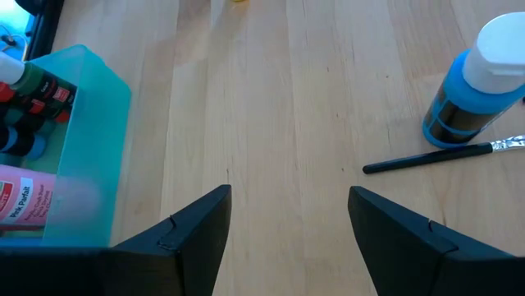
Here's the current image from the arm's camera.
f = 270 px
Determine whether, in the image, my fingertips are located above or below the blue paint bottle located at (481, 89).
Below.
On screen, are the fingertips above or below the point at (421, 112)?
Below.
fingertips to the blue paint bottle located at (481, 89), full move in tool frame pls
Right 9.0 cm, up 4.1 cm, forward 2.8 cm.
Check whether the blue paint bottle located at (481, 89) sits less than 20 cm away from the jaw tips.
Yes.
